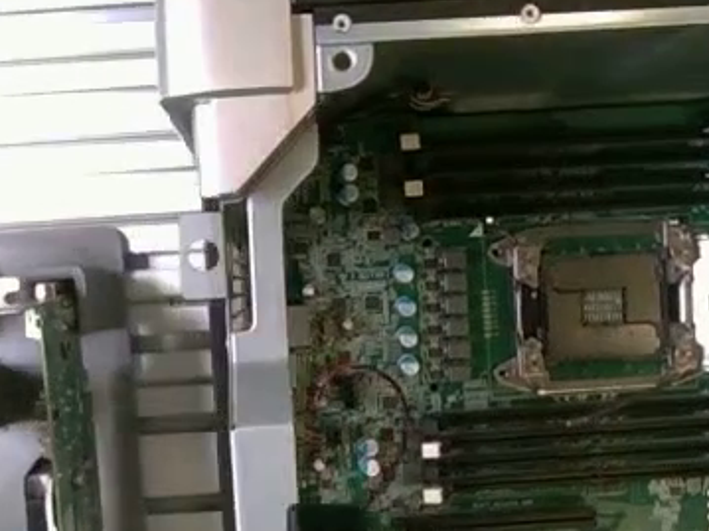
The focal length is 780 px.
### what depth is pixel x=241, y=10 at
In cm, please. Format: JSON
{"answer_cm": 20.5}

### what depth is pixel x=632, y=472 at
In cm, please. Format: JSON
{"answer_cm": 37.1}

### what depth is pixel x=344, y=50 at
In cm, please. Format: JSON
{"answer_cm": 21.2}

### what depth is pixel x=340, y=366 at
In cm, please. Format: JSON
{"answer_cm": 35.6}

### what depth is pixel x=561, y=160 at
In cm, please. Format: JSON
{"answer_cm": 37.1}

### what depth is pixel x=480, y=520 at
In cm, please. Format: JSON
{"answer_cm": 35.8}

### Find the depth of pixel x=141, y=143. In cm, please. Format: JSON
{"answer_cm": 36.5}

